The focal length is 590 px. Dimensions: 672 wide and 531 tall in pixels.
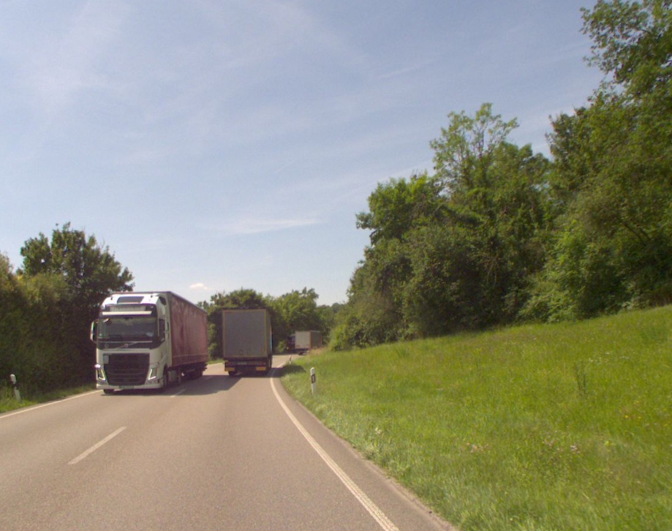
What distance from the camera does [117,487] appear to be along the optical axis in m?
6.17

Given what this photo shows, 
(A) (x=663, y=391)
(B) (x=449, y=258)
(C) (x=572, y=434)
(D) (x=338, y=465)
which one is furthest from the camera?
(B) (x=449, y=258)

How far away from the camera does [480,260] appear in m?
37.6

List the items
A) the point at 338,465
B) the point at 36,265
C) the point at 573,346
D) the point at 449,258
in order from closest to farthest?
1. the point at 338,465
2. the point at 573,346
3. the point at 36,265
4. the point at 449,258

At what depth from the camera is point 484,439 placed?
9145 mm

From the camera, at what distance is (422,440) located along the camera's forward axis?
30.2 ft

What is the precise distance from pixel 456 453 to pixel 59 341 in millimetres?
23705

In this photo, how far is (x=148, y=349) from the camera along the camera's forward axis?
70.8 ft

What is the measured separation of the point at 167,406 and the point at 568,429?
35.3ft

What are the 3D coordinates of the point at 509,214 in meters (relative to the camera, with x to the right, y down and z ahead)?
(10.50, -2.94, 41.56)

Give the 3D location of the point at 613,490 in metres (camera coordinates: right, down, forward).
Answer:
(2.37, 1.97, 5.55)

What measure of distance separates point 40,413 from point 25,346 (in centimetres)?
819

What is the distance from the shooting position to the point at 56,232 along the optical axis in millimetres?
31798

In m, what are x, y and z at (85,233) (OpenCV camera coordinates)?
(-13.92, -1.86, 31.36)

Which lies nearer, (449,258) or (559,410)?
(559,410)

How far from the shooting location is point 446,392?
14.5m

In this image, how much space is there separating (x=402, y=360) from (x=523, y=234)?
56.3 ft

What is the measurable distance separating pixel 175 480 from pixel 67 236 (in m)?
26.7

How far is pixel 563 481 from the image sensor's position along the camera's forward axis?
6616 millimetres

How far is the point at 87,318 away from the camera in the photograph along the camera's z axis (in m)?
31.7

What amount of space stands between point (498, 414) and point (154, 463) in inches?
243

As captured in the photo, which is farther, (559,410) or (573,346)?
(573,346)

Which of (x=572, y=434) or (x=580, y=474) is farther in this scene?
(x=572, y=434)
